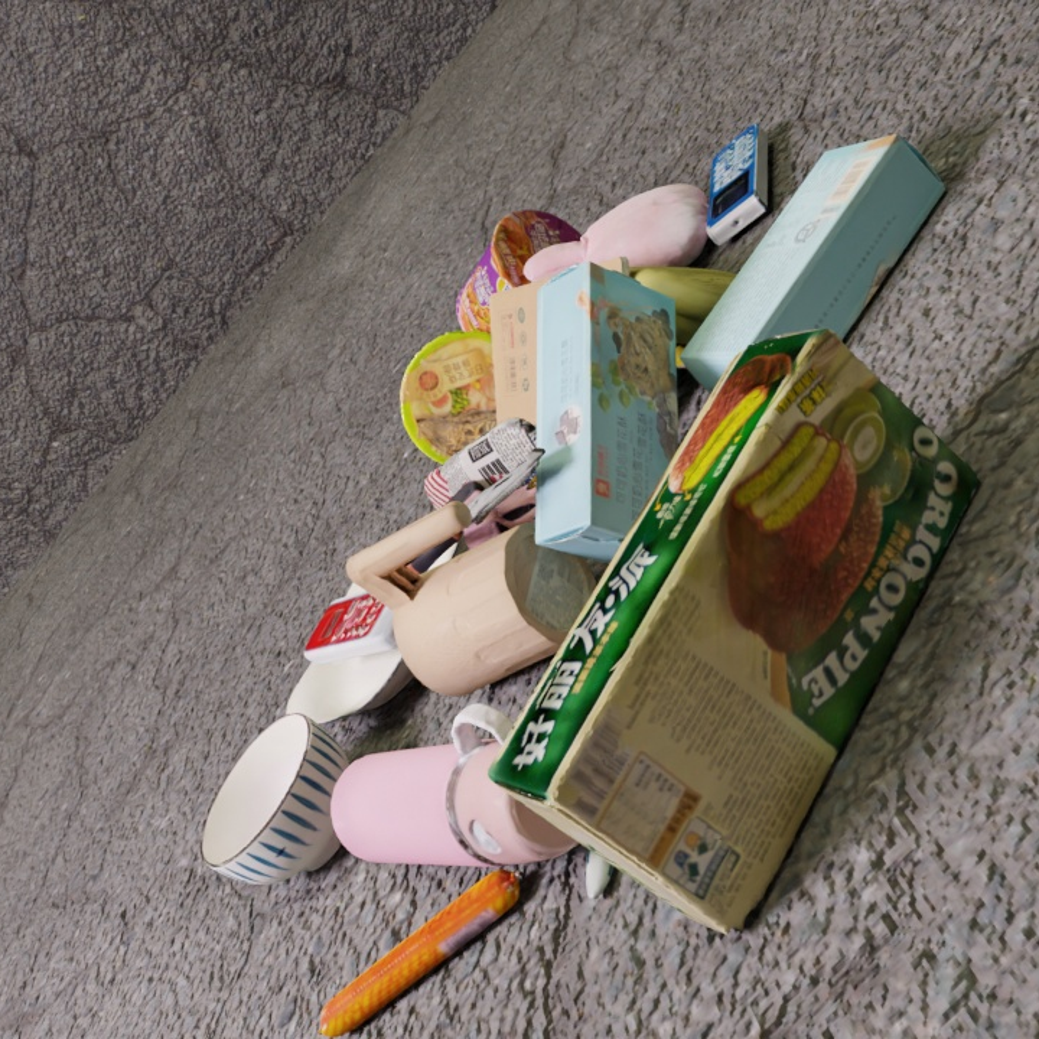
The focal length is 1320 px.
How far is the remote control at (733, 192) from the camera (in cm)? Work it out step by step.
Edge pixels: (756, 125), (718, 245)
True size parallel to the image plane ≈ 9.7 cm
Size in the image = √((756 − 718)² + (245 − 125)²) = 126 px
Depth = focal length × true size ÷ size in the image = 1320 × 9.7 ÷ 126 = 101.6 cm
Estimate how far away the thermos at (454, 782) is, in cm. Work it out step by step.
Edge pixels: (339, 841), (575, 841)
True size parallel to the image plane ≈ 12.7 cm
Size in the image = 575 − 339 = 236 px
Depth = focal length × true size ÷ size in the image = 1320 × 12.7 ÷ 236 = 71.0 cm
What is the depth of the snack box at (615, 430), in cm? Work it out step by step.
Edge pixels: (610, 270), (604, 562)
True size parallel to the image plane ≈ 17.6 cm
Size in the image = √((610 − 604)² + (562 − 270)²) = 292 px
Depth = focal length × true size ÷ size in the image = 1320 × 17.6 ÷ 292 = 79.6 cm
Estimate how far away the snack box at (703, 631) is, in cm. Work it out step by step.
Edge pixels: (889, 387), (607, 860)
True size parallel to the image plane ≈ 24.0 cm
Size in the image = √((889 − 607)² + (860 − 387)²) = 551 px
Depth = focal length × true size ÷ size in the image = 1320 × 24.0 ÷ 551 = 57.5 cm
